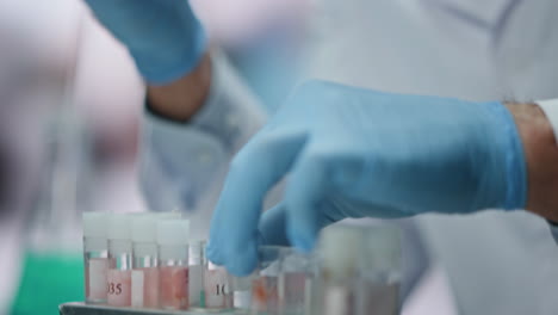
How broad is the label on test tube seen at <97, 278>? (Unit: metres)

Approx. 0.010m

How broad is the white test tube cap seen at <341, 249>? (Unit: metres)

Approx. 0.018m

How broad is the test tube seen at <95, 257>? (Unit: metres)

Approx. 0.013m

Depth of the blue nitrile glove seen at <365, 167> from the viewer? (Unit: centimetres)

Approx. 42.8cm

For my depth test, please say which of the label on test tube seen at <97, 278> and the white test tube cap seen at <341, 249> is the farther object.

The label on test tube

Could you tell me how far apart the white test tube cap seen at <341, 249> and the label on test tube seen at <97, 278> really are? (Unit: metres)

Approx. 0.158m

